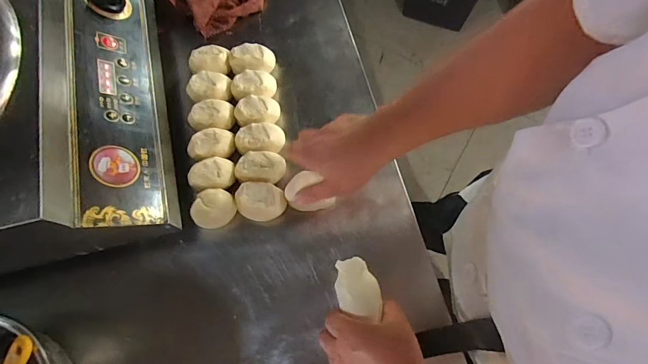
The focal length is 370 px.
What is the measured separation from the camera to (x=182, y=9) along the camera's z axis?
0.66m

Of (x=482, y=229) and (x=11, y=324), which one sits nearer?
(x=482, y=229)

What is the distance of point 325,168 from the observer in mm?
435

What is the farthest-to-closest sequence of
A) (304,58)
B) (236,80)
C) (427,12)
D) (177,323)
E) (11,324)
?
1. (427,12)
2. (304,58)
3. (236,80)
4. (177,323)
5. (11,324)

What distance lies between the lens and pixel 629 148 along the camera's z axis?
221 mm

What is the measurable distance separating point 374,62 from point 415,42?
0.834 feet

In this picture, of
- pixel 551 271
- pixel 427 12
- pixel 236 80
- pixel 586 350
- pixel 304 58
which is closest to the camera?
pixel 586 350

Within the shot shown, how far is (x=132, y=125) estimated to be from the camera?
1.575 ft

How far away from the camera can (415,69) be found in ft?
5.75

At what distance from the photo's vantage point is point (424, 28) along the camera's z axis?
184.6 centimetres

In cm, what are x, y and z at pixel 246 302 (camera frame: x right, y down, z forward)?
(-10.8, 16.8, 51.2)

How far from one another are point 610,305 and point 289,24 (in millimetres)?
621

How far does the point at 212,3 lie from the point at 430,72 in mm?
1370

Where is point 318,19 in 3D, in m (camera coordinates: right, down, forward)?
(-0.010, -0.299, 0.674)

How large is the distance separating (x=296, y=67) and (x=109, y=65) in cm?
28.9

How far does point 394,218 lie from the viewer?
0.55 metres

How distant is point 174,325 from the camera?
1.736ft

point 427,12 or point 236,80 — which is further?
point 427,12

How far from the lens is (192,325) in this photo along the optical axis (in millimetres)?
517

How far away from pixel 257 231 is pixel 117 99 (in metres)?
0.26

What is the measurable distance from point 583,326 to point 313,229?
0.36 m

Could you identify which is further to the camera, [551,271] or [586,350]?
[551,271]

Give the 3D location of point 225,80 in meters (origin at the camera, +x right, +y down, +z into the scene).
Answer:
(-0.156, -0.161, 0.582)
